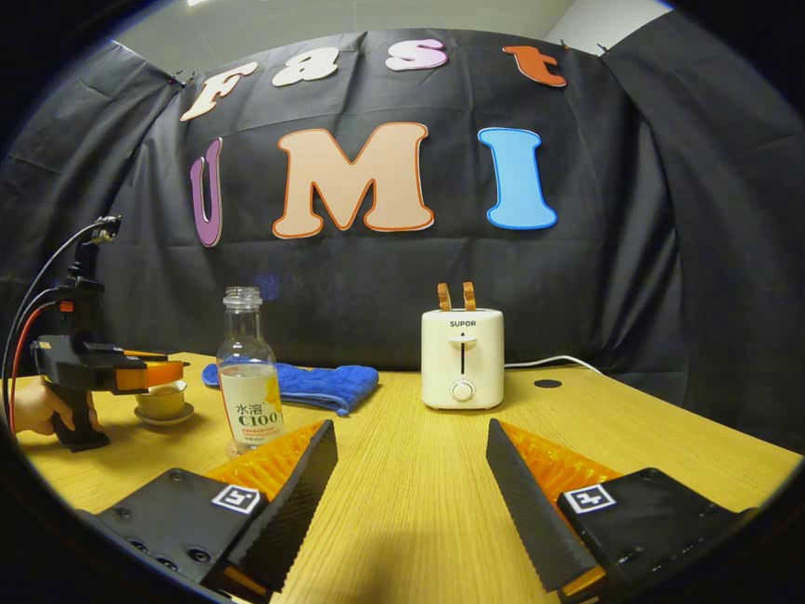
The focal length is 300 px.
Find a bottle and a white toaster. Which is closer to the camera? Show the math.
Bottle: at (245, 361), depth ≈ 23.8 cm
White toaster: at (459, 333), depth ≈ 41.2 cm
Comparison: 23.8 < 41.2
Closer to the camera: bottle
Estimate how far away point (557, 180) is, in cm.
60.8
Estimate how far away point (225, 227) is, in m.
0.652
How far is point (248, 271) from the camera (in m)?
0.660
